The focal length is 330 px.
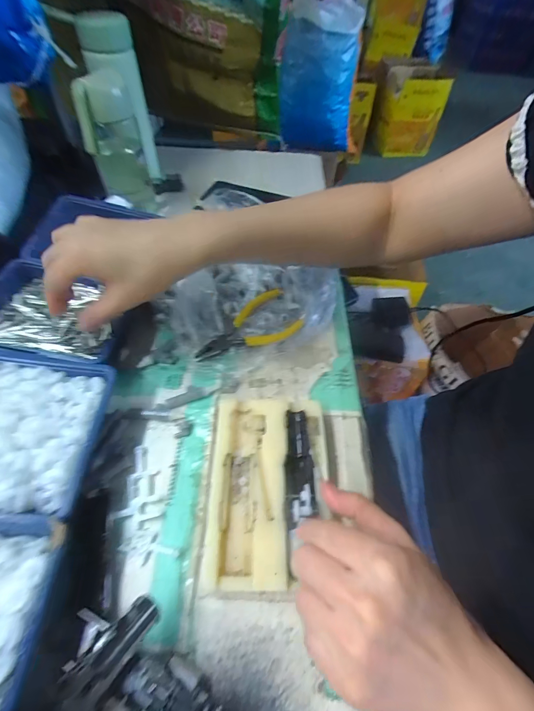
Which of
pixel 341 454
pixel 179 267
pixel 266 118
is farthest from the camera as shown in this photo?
pixel 266 118

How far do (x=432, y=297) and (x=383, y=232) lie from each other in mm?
586

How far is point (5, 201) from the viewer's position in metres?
0.38

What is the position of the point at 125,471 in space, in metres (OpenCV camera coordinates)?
(-0.114, 0.093, 0.269)

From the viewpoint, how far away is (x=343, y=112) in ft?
6.25

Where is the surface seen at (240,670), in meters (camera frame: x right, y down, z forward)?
(-0.016, 0.193, 0.204)

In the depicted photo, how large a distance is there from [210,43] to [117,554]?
730mm

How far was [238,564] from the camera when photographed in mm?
229

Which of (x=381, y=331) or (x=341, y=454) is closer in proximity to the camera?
(x=341, y=454)

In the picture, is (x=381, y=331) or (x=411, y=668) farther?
(x=381, y=331)

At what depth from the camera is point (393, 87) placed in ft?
6.36

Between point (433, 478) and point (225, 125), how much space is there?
777 millimetres

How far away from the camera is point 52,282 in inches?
9.85

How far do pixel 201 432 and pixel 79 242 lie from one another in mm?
177

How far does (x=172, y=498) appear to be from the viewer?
262 mm

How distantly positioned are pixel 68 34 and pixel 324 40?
1.54 meters

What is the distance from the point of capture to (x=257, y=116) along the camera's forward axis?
712 mm

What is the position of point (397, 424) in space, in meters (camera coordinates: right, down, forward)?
(0.156, 0.082, 0.400)

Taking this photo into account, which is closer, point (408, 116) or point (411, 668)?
point (411, 668)

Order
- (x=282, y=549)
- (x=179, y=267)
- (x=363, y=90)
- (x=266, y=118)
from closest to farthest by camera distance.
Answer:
(x=282, y=549)
(x=179, y=267)
(x=266, y=118)
(x=363, y=90)

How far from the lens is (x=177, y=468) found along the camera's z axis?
0.28 metres

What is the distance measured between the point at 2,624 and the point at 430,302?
2.901ft

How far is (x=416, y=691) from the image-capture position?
15.1cm
